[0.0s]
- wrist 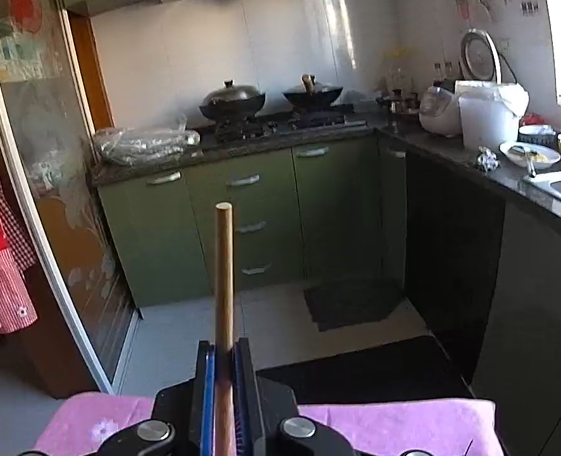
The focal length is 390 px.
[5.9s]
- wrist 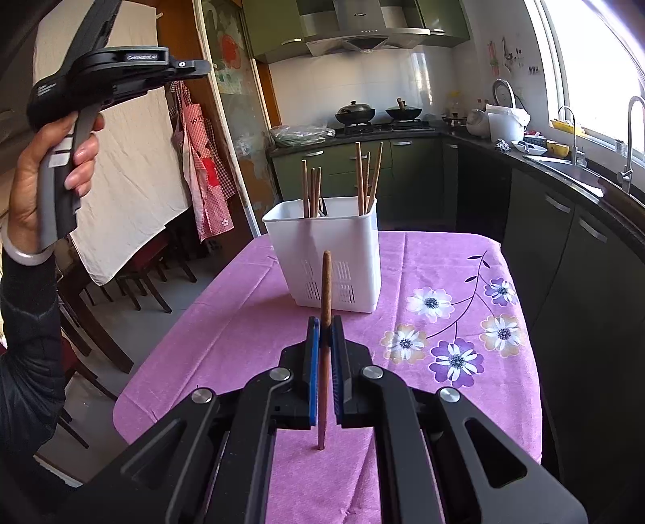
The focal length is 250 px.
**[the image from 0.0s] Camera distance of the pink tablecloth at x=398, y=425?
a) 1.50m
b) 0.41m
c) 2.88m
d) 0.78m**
b

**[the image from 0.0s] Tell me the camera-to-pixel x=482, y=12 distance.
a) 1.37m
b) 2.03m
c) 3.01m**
a

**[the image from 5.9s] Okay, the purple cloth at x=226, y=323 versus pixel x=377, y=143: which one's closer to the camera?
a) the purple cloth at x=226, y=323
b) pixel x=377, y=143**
a

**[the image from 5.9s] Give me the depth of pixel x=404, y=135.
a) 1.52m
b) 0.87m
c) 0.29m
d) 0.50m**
a

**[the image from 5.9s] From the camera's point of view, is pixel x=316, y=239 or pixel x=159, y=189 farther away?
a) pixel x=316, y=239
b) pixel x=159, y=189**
b

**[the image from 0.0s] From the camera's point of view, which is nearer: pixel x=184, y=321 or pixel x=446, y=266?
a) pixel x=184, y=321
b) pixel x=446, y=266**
b

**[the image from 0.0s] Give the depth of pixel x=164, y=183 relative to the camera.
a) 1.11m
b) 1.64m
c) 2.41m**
b

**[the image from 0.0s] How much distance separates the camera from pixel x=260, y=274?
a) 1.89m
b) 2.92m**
a

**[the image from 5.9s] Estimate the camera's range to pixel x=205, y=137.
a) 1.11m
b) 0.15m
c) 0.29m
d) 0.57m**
a

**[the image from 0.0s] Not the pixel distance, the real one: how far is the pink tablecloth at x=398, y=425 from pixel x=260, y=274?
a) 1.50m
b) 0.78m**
a

